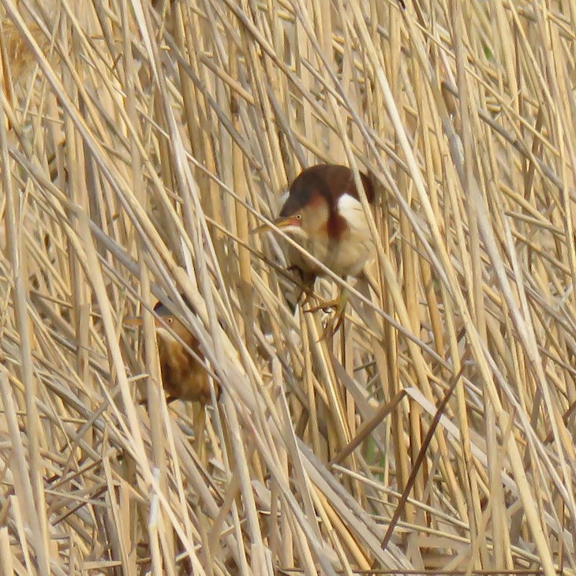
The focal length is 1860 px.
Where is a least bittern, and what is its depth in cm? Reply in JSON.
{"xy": [326, 226], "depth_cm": 193.9}
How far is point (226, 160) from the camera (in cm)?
188.9
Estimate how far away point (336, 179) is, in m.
1.905
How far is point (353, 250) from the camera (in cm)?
198.4
